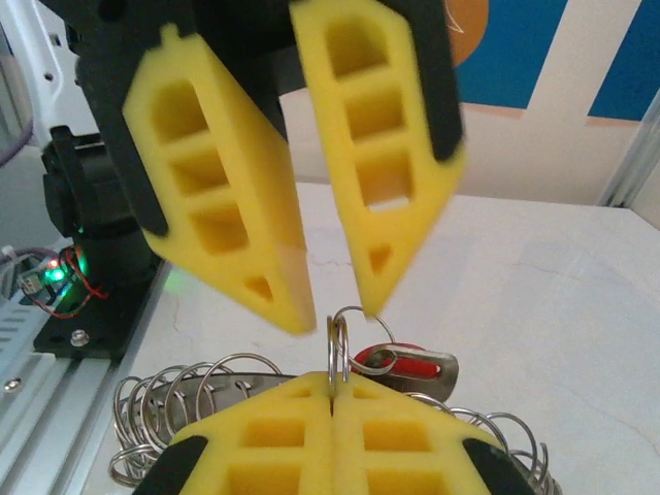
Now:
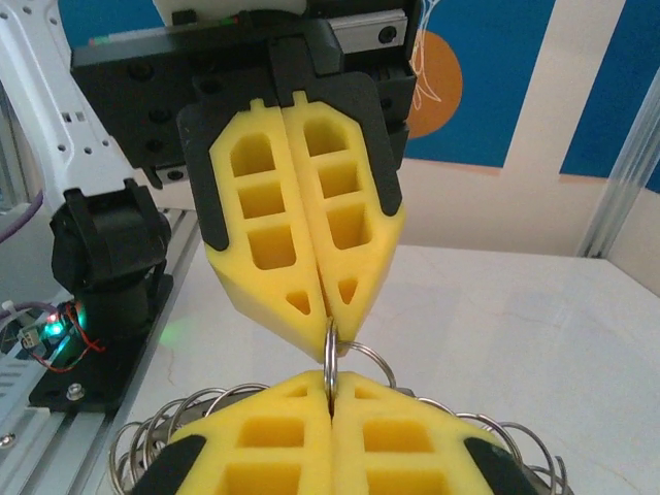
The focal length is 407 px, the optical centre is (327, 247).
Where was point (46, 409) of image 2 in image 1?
[52, 355]
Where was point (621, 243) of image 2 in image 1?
[647, 192]
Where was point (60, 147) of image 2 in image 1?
[47, 76]
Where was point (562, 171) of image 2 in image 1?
[591, 113]
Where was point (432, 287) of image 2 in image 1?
[445, 235]
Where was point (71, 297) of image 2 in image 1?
[71, 242]
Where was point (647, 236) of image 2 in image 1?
out of view
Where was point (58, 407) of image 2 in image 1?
[63, 353]
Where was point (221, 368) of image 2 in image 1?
[226, 315]
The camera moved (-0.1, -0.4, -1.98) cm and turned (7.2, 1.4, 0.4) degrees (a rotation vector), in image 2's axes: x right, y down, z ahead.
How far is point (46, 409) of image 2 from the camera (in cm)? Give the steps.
In image 1: (52, 355)
Lens distortion: small
Corrected for the turn = (52, 355) rotated by (-7.2, -1.4, -0.4) degrees = (26, 417)
Parallax in x = 26 - 46 = -20 px
Pixels from centre = 26 - 327 = -301 px
Depth = (focal length · move right - pixels from centre · move ahead) / parallax = (407 · (-0.1) - (-301) · (-1.98)) / (-20) = (-40.7 - 595.98) / (-20) = -636.68 / (-20) = 31.8 cm
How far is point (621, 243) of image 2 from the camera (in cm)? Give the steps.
In image 1: (647, 192)
Lens distortion: small
Corrected for the turn = (647, 192) rotated by (-7.2, -1.4, -0.4) degrees = (628, 242)
Parallax in x = 628 - 621 = 7 px, too small to triangulate
Estimated depth ≈ 73.4 cm
